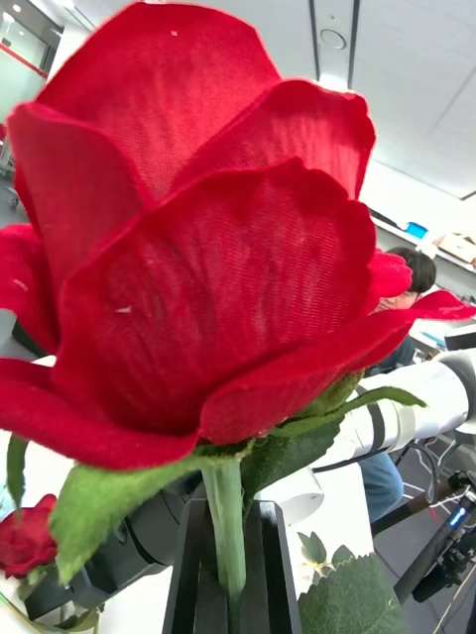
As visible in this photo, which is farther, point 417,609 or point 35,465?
point 417,609

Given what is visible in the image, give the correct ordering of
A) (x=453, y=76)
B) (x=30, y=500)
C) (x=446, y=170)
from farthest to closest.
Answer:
(x=446, y=170), (x=453, y=76), (x=30, y=500)

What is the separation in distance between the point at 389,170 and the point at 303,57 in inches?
84.92

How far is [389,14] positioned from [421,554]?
129.94 inches

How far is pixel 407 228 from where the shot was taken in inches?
209.96

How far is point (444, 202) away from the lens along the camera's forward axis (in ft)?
17.266

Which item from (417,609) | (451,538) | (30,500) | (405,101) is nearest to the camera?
(30,500)

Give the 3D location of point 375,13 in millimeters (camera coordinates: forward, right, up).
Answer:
(2774, 1007, 2200)

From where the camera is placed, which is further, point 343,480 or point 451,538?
point 451,538

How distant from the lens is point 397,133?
14.444 ft

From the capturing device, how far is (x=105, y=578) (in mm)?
334

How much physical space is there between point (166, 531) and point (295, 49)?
452.4 centimetres

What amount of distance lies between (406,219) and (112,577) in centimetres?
584.0

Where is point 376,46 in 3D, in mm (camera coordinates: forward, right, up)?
(3118, 1139, 2207)

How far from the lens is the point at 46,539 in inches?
14.75

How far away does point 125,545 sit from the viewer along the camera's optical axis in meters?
0.329

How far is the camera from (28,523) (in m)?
0.384

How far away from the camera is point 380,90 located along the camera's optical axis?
3.710 metres

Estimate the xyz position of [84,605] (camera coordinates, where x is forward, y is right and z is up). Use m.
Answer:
(0.326, -0.128, -0.246)

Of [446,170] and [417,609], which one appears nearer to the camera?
[417,609]

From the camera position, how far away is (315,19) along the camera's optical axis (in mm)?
3182

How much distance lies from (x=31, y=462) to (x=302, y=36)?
4.183m

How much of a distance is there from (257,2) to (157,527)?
14.009ft
